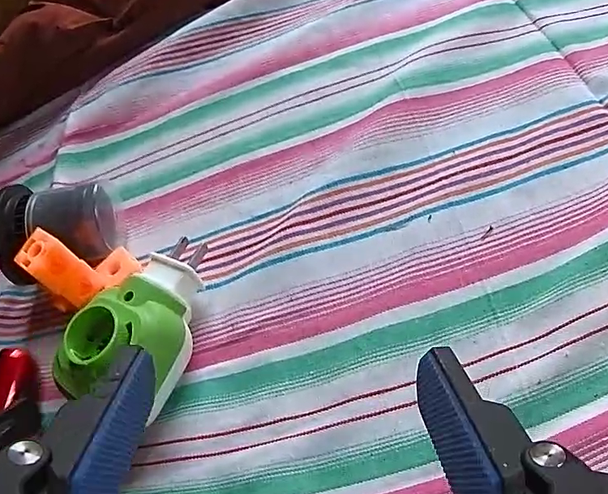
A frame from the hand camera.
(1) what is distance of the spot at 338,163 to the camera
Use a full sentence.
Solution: The spot at 338,163 sits 9.7 inches from the camera.
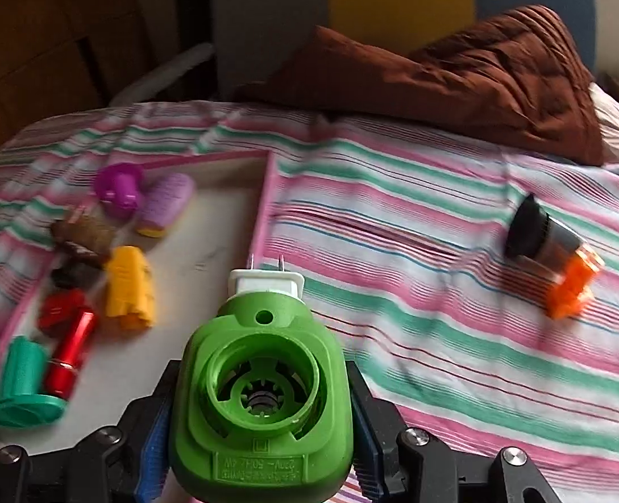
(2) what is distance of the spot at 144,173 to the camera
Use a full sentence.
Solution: The spot at 144,173 sits 13.1 inches from the camera.
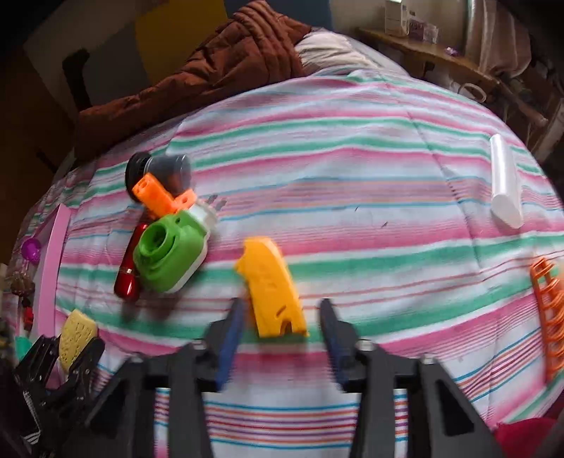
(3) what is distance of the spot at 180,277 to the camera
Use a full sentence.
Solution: The spot at 180,277 sits 5.8 inches from the camera.
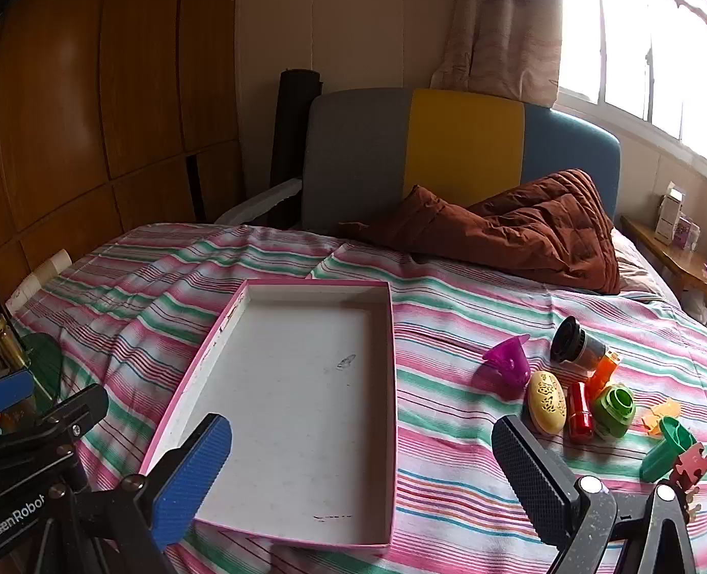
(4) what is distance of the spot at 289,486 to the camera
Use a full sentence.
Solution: The spot at 289,486 sits 7.7 inches from the camera.
